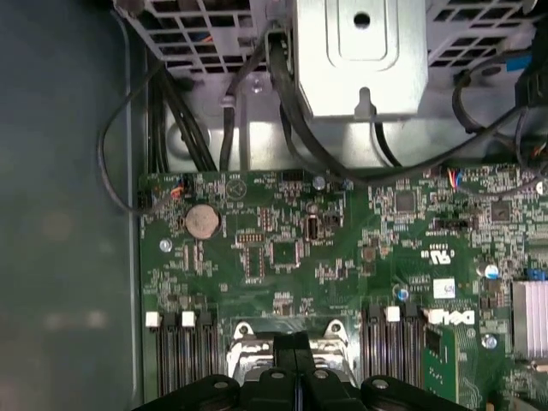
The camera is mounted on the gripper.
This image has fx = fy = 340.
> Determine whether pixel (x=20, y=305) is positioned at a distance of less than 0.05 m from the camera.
Nope
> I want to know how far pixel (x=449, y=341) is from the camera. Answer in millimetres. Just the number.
175
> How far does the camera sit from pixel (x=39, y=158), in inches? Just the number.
5.0
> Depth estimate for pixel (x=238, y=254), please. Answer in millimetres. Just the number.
207
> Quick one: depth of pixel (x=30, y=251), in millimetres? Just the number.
120
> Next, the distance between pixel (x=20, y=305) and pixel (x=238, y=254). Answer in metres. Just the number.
0.113
